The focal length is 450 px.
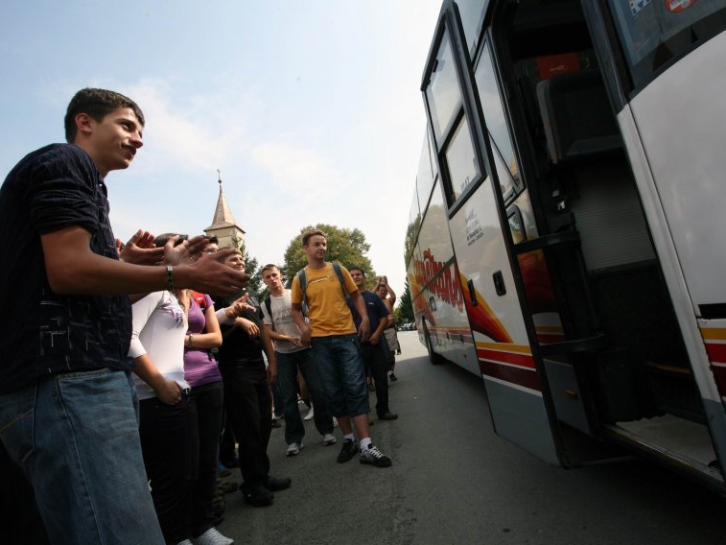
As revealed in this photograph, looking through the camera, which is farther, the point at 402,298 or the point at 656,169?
the point at 402,298

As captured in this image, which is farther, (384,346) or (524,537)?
(384,346)

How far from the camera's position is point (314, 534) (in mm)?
2941

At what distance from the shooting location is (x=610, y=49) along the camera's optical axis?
1860 mm

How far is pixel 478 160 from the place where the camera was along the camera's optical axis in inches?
110

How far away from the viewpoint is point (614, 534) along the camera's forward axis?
2.35 m

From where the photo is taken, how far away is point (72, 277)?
121 centimetres

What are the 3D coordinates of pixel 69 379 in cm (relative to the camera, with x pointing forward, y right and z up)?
(122, -80, -29)

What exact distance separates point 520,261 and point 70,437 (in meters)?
2.82

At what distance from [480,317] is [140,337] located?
222 cm

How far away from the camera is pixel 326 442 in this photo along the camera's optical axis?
5147mm

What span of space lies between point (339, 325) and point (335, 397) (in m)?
0.71

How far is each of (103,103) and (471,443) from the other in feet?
13.1

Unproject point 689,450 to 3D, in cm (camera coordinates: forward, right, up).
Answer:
(216, 155, -84)

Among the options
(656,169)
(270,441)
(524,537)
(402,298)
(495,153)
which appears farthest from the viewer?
(402,298)

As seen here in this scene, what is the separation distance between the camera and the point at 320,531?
2977 mm

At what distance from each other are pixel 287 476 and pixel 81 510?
332 cm

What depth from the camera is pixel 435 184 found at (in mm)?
6210

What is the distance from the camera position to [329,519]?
3.12 meters

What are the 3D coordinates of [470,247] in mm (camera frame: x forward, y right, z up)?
(3202, 759, 179)

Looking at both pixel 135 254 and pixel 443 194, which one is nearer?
pixel 135 254

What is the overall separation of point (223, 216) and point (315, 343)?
203 feet

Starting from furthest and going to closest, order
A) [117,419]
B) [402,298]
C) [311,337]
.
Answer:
[402,298] → [311,337] → [117,419]
